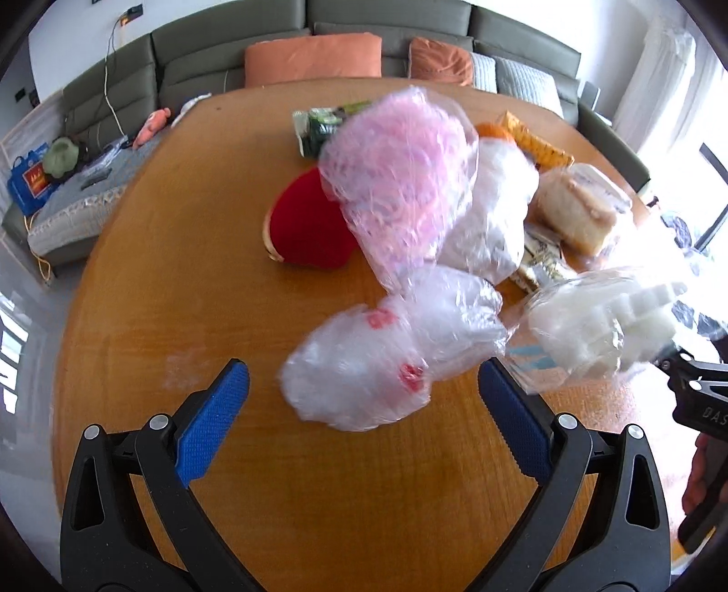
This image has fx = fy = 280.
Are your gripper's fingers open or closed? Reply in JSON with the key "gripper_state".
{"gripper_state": "open"}
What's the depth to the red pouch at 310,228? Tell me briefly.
I'd estimate 0.152 metres.
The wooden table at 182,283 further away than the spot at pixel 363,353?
Yes.
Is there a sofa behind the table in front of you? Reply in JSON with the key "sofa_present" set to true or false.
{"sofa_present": true}
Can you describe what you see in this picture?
A gripper with blue-padded fingers is over a wooden table holding clear plastic bags, a red item and other packaged things, with a dark sofa and orange cushions behind.
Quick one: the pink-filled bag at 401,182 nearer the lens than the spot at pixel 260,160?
Yes.
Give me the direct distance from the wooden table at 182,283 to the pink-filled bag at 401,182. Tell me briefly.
Somewhere around 0.153 metres.
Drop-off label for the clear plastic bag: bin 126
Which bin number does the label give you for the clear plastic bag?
Bin 126
